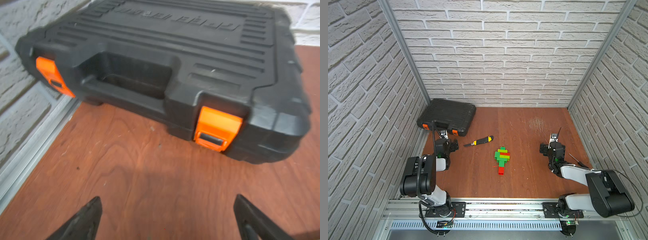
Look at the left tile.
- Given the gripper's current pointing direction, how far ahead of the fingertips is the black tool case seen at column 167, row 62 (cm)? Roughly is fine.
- 10 centimetres
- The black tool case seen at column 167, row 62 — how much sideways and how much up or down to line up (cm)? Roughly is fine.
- left by 0 centimetres / up by 8 centimetres
